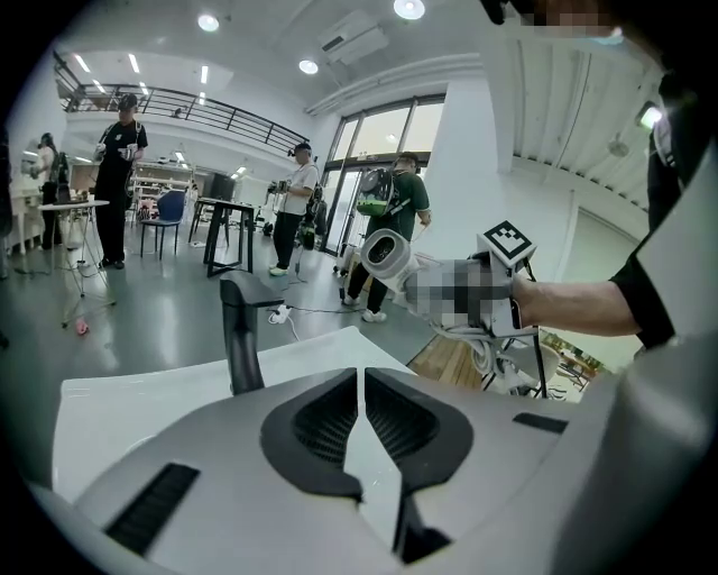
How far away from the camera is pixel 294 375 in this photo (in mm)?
253

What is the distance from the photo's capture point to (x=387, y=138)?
117.03 inches

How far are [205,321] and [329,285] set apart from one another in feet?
4.627

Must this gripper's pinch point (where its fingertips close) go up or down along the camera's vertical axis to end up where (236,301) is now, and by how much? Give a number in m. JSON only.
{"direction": "up", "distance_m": 0.039}

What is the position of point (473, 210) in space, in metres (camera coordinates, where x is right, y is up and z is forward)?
(1.570, 1.031, 1.906)

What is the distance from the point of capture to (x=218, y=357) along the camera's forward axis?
0.655 m

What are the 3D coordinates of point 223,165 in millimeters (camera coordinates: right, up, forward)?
(-4240, 3869, 3862)

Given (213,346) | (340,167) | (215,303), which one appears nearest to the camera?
(213,346)

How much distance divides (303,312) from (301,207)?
118.7 centimetres

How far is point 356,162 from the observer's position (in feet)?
11.173

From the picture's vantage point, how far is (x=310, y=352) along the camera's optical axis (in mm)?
316

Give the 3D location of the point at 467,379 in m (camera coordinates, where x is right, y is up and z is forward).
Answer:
(0.993, -0.832, 1.265)

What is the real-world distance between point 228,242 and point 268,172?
12.817 ft

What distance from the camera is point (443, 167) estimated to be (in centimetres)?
209.5

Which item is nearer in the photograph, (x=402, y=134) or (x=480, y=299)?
(x=480, y=299)

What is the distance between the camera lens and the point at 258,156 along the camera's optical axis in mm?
3622

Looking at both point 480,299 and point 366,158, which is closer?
point 480,299

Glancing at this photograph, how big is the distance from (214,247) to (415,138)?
3.782 meters

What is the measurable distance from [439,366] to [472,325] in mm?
1298

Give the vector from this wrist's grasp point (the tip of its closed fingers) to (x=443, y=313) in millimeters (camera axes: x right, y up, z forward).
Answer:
(108, 17, 102)

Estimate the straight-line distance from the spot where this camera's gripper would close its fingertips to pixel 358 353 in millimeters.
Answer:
271

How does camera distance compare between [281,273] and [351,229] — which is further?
[351,229]

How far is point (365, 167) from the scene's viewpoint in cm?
334.3

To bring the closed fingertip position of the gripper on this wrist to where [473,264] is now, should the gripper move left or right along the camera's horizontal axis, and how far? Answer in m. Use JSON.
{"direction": "right", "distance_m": 0.137}

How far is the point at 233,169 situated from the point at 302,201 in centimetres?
525.4

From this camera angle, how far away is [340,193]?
3.891 metres

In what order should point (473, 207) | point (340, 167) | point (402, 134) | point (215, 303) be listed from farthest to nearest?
point (340, 167), point (402, 134), point (473, 207), point (215, 303)
